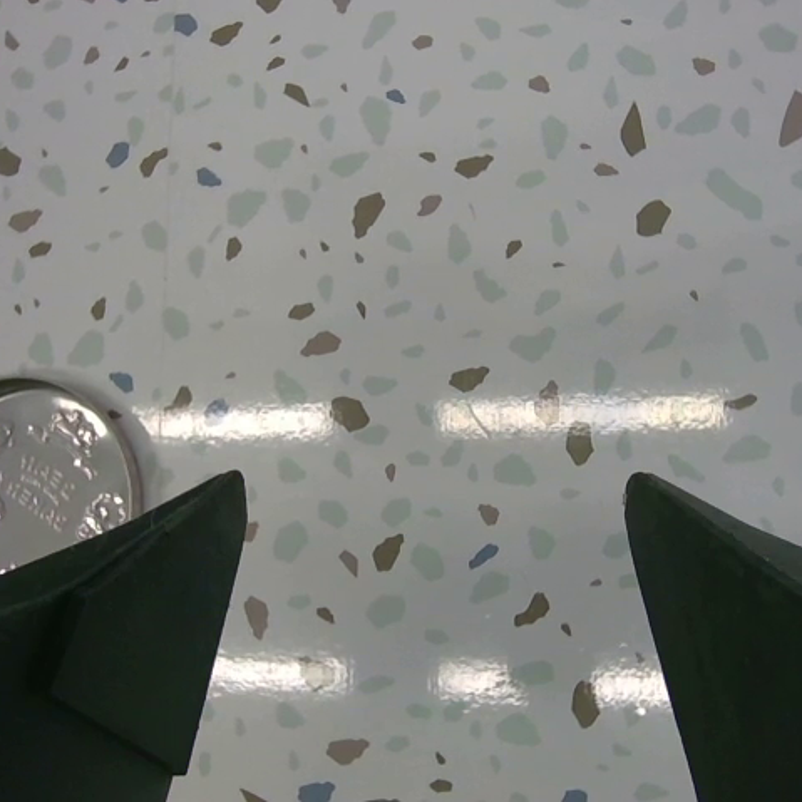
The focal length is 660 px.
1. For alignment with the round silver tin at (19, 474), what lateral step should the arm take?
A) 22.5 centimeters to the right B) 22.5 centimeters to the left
B)
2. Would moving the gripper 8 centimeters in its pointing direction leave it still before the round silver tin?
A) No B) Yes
B)
